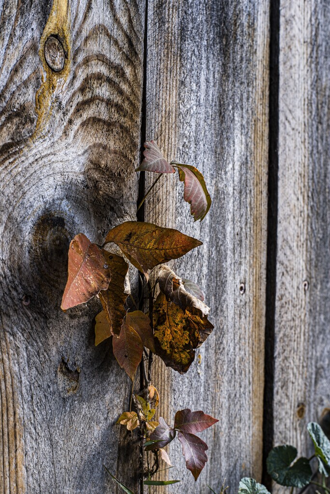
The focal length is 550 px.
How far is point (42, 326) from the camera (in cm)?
36.7
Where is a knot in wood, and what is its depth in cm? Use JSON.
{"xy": [54, 54], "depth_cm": 36.5}
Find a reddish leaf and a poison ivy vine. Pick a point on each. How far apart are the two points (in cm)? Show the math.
Reddish leaf: pixel (149, 244), depth ≈ 36.6 cm
Poison ivy vine: pixel (155, 321), depth ≈ 39.4 cm
Offset across the image ≈ 5.5 cm
Depth offset = 39.4 − 36.6 = 2.8 cm
Total distance = √(offset across the image² + depth offset²) = √(5.5² + 2.8²) = 6.2 cm
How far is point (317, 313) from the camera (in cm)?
60.0
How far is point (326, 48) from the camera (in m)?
0.600
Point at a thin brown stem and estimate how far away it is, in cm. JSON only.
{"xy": [148, 191], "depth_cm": 40.3}
